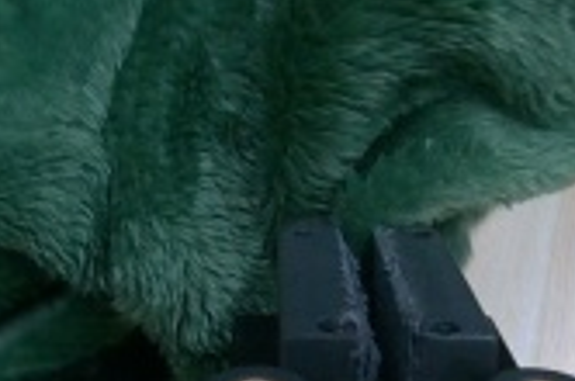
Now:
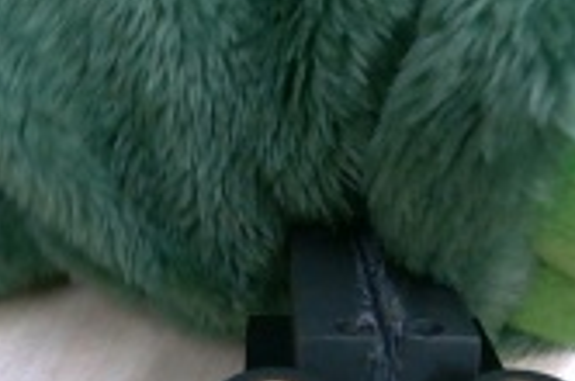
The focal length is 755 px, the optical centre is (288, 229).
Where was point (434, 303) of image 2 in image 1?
on the gripper
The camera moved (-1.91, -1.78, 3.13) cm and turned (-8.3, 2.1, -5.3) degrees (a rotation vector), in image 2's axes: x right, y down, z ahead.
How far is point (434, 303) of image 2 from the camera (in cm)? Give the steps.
Match in image 1: it moves with the camera, so can't triangulate
Depth ≈ 8.0 cm
